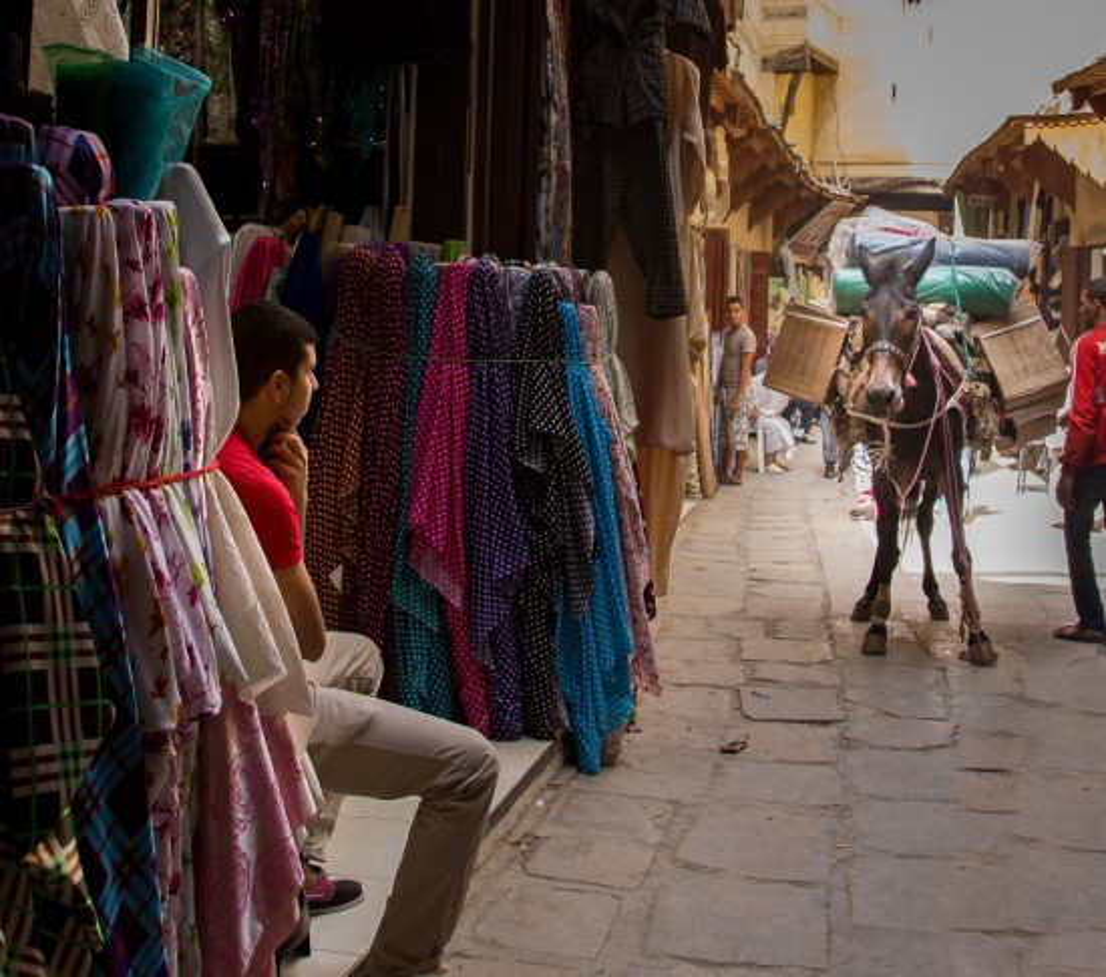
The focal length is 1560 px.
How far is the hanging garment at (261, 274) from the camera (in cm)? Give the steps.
Edges: (274, 236), (233, 311)
Actual size ≈ 27.9 cm
Size in pixels = sqrt((274 - 233)^2 + (311 - 236)^2) = 85 px
Depth = focal length * actual size / size in pixels = 1560 * 27.9 / 85 = 512.0 cm
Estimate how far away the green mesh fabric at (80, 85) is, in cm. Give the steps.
Edges: (80, 47), (80, 129)
Actual size ≈ 11.6 cm
Size in pixels = 129 - 47 = 82 px
Depth = focal length * actual size / size in pixels = 1560 * 11.6 / 82 = 220.7 cm
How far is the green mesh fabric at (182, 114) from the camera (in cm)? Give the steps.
Edges: (142, 46), (173, 164)
Actual size ≈ 18.2 cm
Size in pixels = sqrt((173 - 142)^2 + (164 - 46)^2) = 122 px
Depth = focal length * actual size / size in pixels = 1560 * 18.2 / 122 = 232.7 cm
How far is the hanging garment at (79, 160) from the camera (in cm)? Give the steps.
Edges: (71, 127), (71, 206)
Actual size ≈ 10.1 cm
Size in pixels = 206 - 127 = 79 px
Depth = focal length * actual size / size in pixels = 1560 * 10.1 / 79 = 199.4 cm
